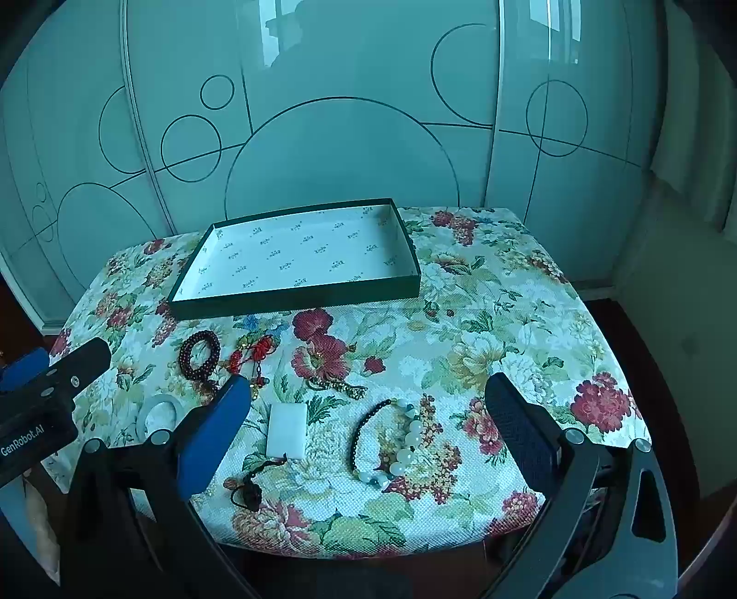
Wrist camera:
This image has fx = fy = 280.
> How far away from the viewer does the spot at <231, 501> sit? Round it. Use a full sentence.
Seen from the camera, the spot at <231, 501> lies at a depth of 17 cm.
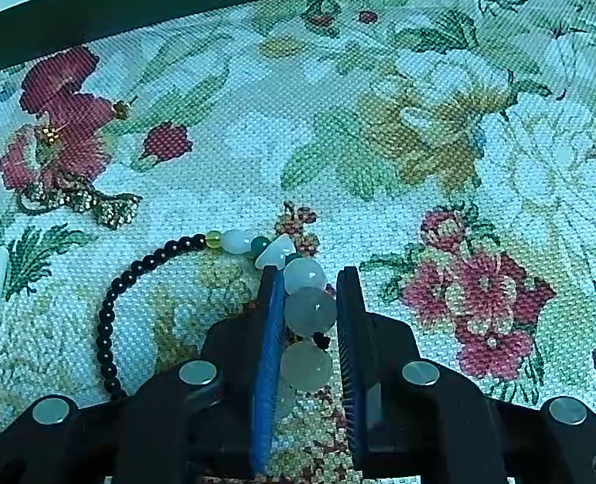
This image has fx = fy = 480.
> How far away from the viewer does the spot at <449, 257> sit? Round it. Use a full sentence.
Seen from the camera, the spot at <449, 257> lies at a depth of 14 cm.
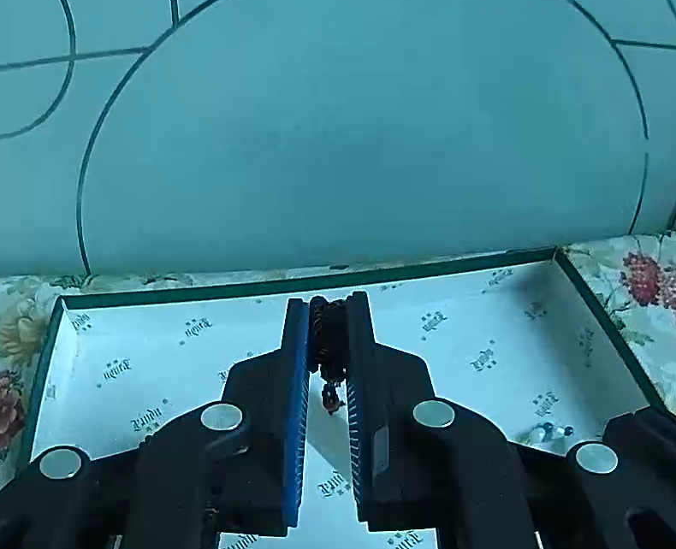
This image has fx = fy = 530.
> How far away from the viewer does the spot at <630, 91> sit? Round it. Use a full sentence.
Seen from the camera, the spot at <630, 91> lies at a depth of 36 cm.
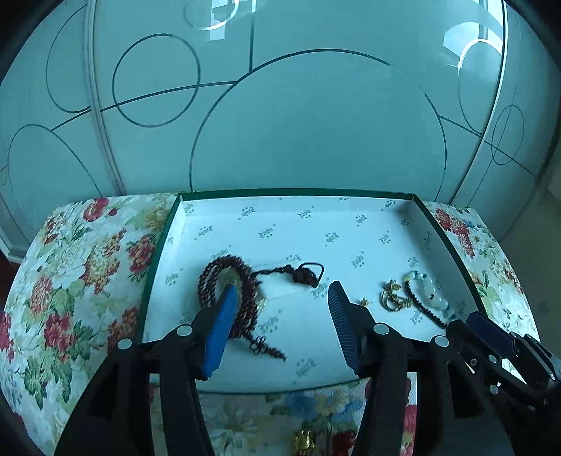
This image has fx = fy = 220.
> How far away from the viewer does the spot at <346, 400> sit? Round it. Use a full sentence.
Seen from the camera, the spot at <346, 400> lies at a depth of 13 cm.
